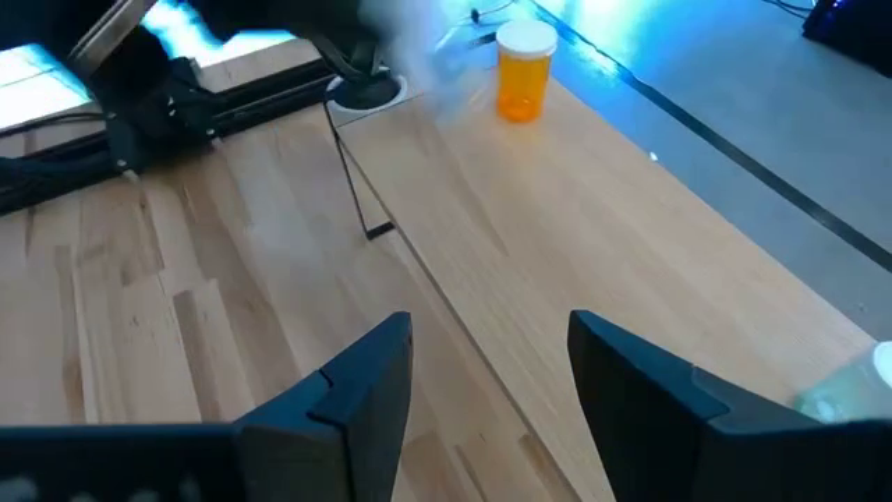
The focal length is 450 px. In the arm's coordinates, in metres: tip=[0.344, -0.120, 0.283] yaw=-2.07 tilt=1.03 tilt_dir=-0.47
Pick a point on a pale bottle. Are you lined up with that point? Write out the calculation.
Pale bottle: at (853, 388)
Spot straight below the gripper: below the image
Gap right in the image ≈ 0.162 m
Gap up in the image ≈ 0.024 m
Image right, in the arm's axes = (cos(yaw), sin(yaw)) = (cos(-2.07), sin(-2.07)) = (-0.479, -0.878)
Image up, in the arm's axes = (-sin(yaw), cos(yaw)) = (0.878, -0.479)
Move = gap right × image right + gap up × image up = 0.162 × (-0.479, -0.878) + 0.024 × (0.878, -0.479) = (-0.057, -0.154) m
Target = tip + move = (0.344, -0.120) + (-0.057, -0.154) = (0.287, -0.274) m
Length of the move = √((-0.057)² + (-0.154)²) = 0.164 m
Lined up (within 0.02 m)? 0.164 ≥ 0.02, so no
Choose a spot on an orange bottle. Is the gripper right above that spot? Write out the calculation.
Orange bottle: at (524, 73)
Spot straight below the gripper: below the image
Gap right in the image ≈ 0.039 m
Gap up in the image ≈ 0.264 m
Image right, in the arm's axes = (cos(yaw), sin(yaw)) = (cos(-2.07), sin(-2.07)) = (-0.479, -0.878)
Image up, in the arm's axes = (-sin(yaw), cos(yaw)) = (0.878, -0.479)
Move = gap right × image right + gap up × image up = 0.039 × (-0.479, -0.878) + 0.264 × (0.878, -0.479) = (0.213, -0.161) m
Target = tip + move = (0.344, -0.120) + (0.213, -0.161) = (0.557, -0.281) m
Length of the move = √(0.213² + (-0.161)²) = 0.267 m
Lined up (within 0.02 m)? 0.267 ≥ 0.02, so no
